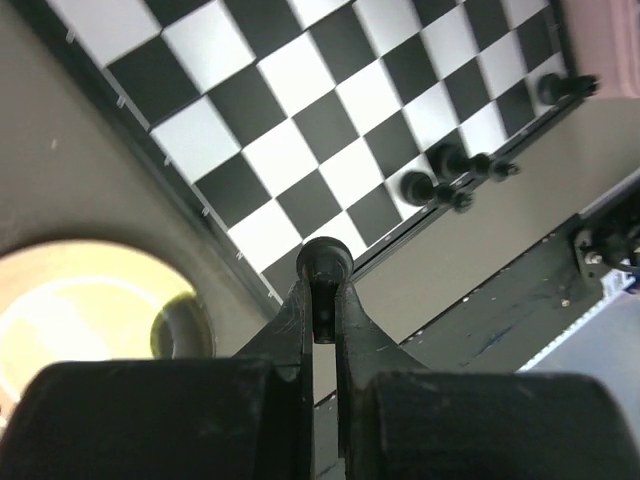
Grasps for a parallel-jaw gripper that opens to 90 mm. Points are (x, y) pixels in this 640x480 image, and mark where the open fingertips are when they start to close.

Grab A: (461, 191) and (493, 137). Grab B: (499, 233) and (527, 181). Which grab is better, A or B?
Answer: A

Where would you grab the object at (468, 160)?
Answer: [[461, 135], [492, 195]]

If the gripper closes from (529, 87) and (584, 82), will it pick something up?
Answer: Yes

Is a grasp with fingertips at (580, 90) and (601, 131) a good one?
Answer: No

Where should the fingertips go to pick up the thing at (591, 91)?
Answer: [[545, 67], [570, 111]]

